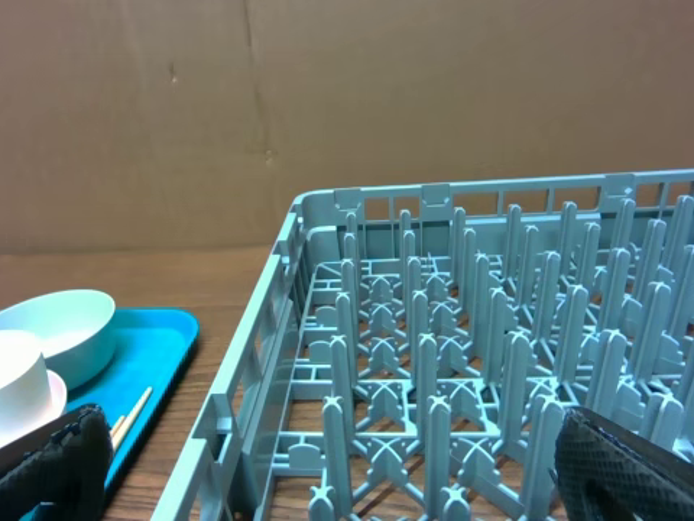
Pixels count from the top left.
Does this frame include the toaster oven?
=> Nope
Where in the image can you see the rack?
=> x=525, y=361
Find the depth of the point at x=409, y=319. [metres]
=> Close to 0.387 m.
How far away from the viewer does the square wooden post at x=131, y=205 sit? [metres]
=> I can't find the square wooden post in this picture.
